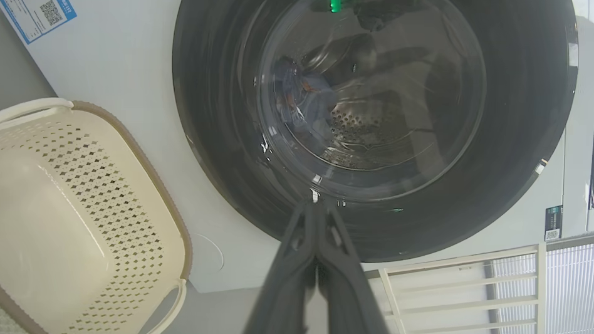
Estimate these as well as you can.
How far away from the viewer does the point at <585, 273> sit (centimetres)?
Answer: 122.7
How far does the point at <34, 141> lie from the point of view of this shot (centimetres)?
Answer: 40.5
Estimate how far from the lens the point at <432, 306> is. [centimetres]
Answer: 154.7
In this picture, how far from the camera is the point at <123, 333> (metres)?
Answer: 0.393
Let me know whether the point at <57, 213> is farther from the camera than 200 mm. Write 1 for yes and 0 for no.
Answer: 1
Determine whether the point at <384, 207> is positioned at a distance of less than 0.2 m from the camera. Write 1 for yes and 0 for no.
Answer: 0
